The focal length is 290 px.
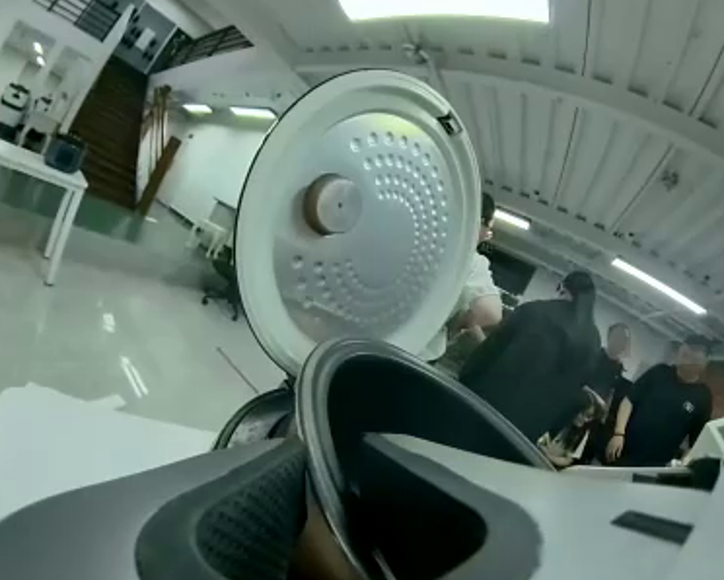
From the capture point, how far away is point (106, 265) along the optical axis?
7.092 feet

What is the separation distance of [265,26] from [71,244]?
270.7cm

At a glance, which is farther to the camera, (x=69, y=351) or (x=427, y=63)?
(x=427, y=63)

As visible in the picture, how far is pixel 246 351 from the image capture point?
91.15 inches

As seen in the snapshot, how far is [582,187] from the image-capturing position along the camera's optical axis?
2.491m

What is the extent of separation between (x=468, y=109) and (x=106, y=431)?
10.241 ft

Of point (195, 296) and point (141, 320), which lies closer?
point (141, 320)

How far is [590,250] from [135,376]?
4.817 metres

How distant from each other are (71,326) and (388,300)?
6.590ft

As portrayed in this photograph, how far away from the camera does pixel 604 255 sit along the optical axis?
3261mm

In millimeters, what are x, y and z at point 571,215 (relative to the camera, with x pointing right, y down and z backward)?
(2429, -858, -3015)

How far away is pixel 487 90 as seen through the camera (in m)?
2.053

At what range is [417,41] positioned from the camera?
1.611 meters

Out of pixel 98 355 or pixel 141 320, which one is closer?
pixel 98 355

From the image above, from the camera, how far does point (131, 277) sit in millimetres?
2281

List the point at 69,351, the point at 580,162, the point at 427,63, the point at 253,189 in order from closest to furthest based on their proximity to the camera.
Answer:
1. the point at 253,189
2. the point at 69,351
3. the point at 427,63
4. the point at 580,162

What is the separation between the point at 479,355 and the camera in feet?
3.684

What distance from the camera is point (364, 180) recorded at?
211 mm

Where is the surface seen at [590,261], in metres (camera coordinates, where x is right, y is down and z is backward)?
(3.024, -0.371, -3.406)

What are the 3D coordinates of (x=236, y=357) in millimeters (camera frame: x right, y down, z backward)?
(-984, 535, -2150)

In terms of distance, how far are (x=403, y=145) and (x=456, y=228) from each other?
11.6 cm

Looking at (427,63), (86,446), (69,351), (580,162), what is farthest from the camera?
(580,162)

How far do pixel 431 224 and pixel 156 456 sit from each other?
1.373 ft
